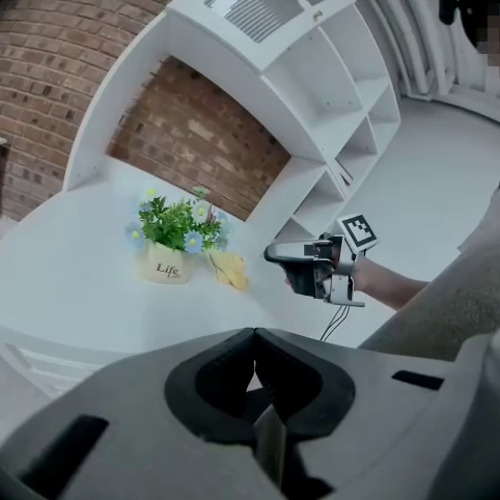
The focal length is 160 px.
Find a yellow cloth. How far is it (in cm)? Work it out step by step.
Location: (227, 262)
Edges: (216, 272), (242, 266)
Span in the image = √((242 − 216)² + (272 − 266)²) = 27 px
Physical span ≈ 7.4 cm
Depth = focal length × physical span / span in the image = 160 × 7.4 / 27 = 43.9 cm
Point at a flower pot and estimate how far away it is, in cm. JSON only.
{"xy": [163, 265], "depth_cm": 25.2}
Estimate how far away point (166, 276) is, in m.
0.268
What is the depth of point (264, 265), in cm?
72.7
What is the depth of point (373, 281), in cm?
23.6
